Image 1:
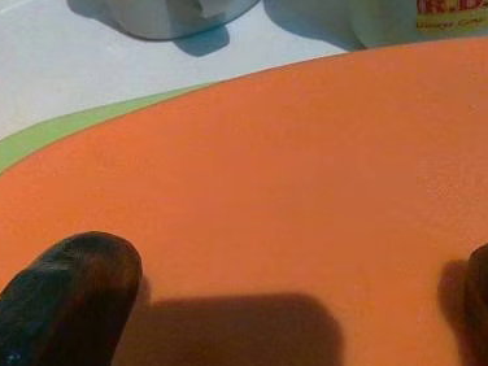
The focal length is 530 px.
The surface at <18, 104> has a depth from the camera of 0.225 m.
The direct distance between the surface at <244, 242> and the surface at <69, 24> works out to 0.188 m.
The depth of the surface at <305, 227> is 0.117 m.
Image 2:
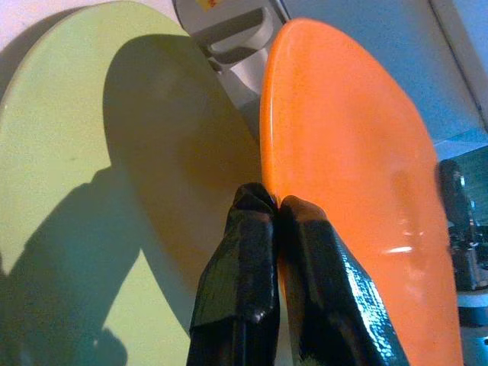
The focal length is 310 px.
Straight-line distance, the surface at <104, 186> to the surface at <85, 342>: 0.055 m.
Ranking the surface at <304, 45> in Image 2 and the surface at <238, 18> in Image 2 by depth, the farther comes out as the surface at <238, 18> in Image 2.
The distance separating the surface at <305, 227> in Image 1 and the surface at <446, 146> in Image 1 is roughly 0.038 m.
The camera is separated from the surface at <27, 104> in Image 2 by 0.098 m.
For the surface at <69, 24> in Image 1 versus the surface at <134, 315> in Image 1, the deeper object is the surface at <69, 24> in Image 1.
